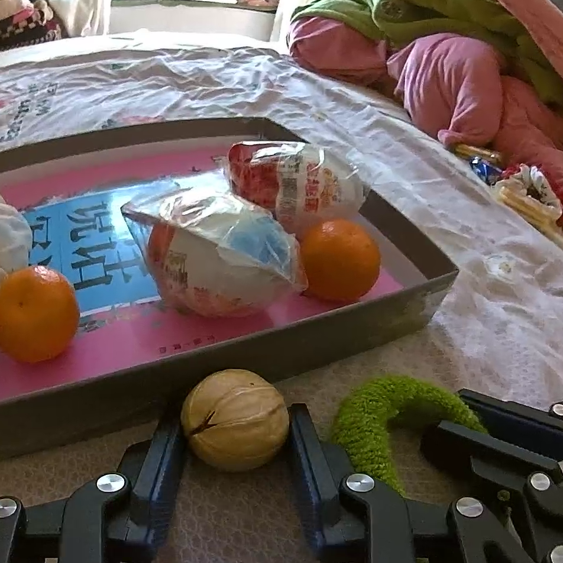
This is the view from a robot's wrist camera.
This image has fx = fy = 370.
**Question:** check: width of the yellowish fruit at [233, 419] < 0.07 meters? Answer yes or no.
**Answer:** yes

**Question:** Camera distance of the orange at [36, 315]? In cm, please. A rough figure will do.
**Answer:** Looks like 12 centimeters.

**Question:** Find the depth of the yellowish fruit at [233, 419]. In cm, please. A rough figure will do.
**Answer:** It's 10 centimeters away.

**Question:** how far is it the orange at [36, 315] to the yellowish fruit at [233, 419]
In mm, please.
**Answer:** Looks like 81 millimeters.

